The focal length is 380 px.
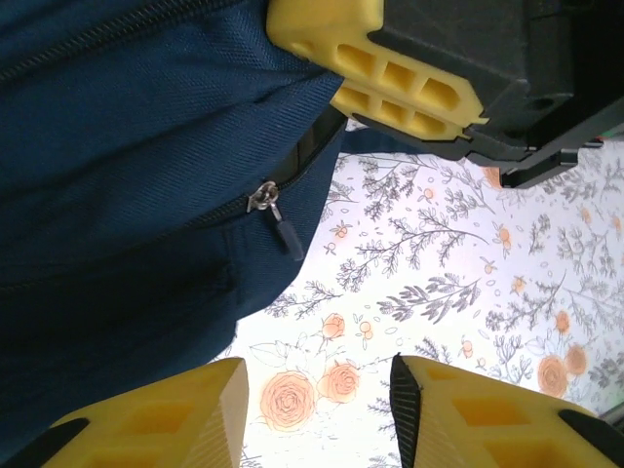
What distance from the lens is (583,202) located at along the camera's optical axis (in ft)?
1.398

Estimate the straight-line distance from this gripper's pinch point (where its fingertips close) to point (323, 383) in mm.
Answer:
177

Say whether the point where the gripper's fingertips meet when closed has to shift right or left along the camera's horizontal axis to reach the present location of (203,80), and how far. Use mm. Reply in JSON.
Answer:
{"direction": "left", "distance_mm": 30}

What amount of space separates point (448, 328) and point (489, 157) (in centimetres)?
22.7

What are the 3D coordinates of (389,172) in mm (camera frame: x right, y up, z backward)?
(62, 52, -317)

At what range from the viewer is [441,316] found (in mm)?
310

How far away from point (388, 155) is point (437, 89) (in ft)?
0.737

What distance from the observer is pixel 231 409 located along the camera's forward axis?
7.7 centimetres

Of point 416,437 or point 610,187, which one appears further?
point 610,187

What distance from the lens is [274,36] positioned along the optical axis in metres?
0.104

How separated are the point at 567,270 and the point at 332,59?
0.397m

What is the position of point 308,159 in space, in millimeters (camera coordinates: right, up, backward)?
(-3, 31, -155)

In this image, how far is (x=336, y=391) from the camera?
0.260 m

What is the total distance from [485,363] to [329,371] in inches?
5.82

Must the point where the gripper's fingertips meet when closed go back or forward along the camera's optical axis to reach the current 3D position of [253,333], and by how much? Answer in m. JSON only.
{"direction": "forward", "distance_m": 0.151}

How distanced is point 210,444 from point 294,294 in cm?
20.0

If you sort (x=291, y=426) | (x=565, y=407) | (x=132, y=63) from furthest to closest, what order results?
(x=291, y=426) → (x=132, y=63) → (x=565, y=407)

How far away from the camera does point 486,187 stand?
36.3cm

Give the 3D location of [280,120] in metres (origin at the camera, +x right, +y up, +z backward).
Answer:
(-0.010, 0.032, -0.107)

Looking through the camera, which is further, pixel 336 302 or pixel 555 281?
pixel 555 281

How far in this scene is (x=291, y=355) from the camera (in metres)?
0.252

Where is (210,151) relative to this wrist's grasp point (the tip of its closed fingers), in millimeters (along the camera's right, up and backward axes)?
(-30, 56, -7)

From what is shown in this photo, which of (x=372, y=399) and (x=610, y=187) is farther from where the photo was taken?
(x=610, y=187)

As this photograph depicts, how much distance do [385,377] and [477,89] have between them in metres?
0.236

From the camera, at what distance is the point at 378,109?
0.116 meters

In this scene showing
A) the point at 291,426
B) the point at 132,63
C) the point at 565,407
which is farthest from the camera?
the point at 291,426

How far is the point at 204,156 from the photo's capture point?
0.333ft
